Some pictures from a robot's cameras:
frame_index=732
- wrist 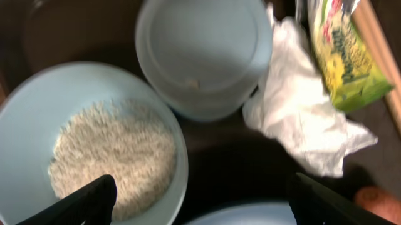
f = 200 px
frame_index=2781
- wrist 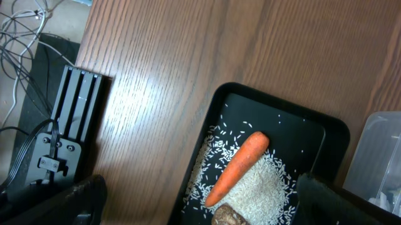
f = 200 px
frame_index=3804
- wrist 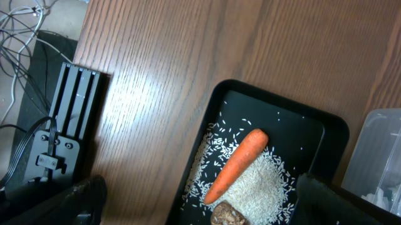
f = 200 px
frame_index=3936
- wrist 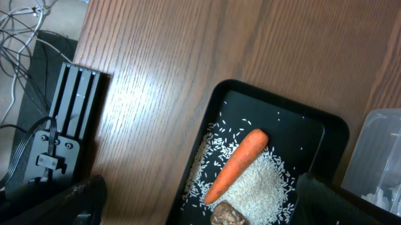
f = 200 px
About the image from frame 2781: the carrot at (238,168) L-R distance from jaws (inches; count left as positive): -2.0
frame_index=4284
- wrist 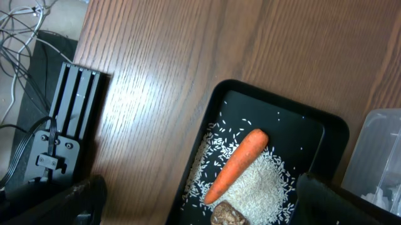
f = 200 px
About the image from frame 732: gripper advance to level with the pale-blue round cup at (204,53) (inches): 0.4
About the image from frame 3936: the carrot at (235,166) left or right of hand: right
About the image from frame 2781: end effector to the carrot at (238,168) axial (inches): 6.0
